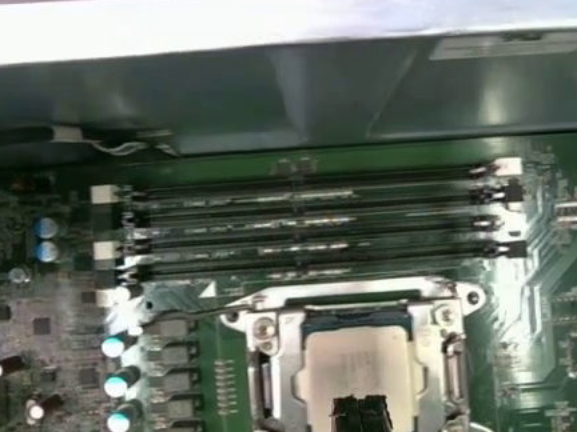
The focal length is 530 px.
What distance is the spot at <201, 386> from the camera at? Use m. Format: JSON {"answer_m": 0.209}
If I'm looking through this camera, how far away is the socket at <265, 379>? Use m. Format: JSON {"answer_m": 0.204}
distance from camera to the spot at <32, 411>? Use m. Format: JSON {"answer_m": 0.200}
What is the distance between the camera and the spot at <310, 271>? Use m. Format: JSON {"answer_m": 0.207}
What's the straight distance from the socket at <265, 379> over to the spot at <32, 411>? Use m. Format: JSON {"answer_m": 0.085}
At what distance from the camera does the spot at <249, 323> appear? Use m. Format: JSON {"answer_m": 0.205}
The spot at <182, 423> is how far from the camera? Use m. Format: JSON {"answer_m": 0.206}
